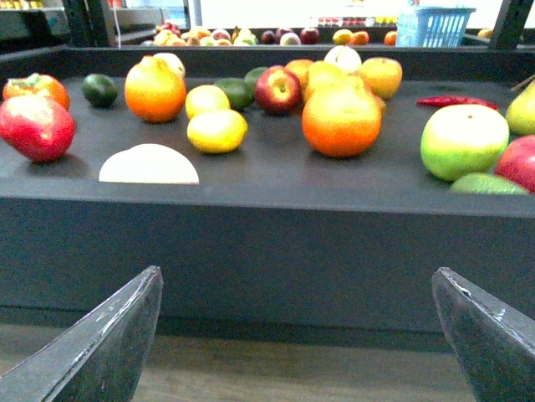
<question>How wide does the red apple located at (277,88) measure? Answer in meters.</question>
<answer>~0.077m</answer>
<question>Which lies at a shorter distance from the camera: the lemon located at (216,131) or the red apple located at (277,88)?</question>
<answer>The lemon</answer>
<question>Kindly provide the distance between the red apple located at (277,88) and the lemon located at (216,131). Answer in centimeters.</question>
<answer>~18.5cm</answer>
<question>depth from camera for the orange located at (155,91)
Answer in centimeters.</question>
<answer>~51.5cm</answer>
